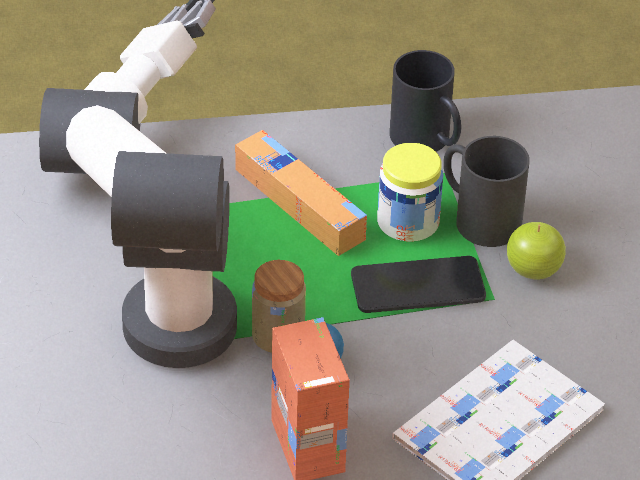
the phone overall length: 0.15 metres
the mug at [423, 100] len: 0.12 metres
depth at the mug at [423, 100]: 2.89 metres
